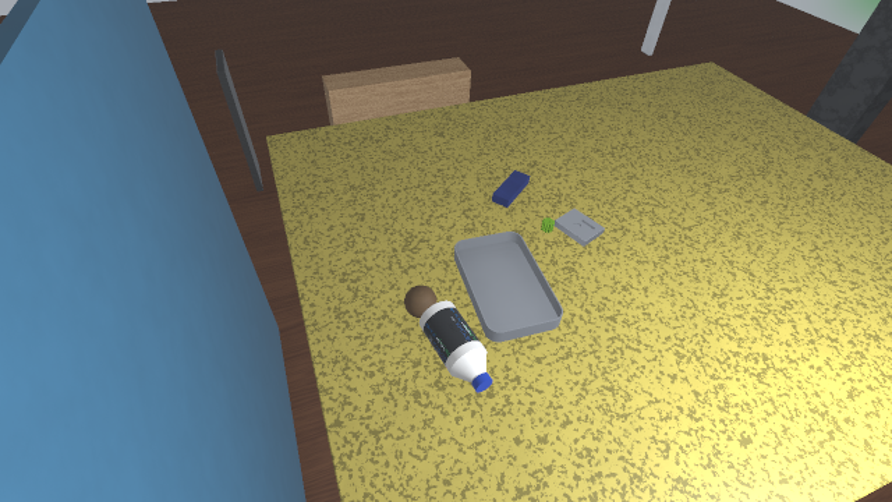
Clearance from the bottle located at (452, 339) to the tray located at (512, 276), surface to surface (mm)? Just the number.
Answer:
31
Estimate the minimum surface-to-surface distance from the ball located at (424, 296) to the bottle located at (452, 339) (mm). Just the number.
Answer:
13
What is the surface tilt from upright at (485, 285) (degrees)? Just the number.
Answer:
90
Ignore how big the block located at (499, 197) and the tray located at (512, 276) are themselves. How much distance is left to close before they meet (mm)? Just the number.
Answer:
105
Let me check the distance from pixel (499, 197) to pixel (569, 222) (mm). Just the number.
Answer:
159
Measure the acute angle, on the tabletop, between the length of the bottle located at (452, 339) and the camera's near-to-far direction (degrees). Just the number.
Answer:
31
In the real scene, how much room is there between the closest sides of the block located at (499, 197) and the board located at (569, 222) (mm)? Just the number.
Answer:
108
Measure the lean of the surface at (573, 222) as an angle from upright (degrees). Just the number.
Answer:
89
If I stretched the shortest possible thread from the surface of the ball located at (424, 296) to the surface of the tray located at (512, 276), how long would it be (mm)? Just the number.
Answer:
66
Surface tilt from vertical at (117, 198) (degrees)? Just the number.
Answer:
0
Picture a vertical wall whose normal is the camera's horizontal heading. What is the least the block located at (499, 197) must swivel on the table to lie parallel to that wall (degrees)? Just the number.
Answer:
57
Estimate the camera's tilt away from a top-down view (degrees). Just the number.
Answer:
44
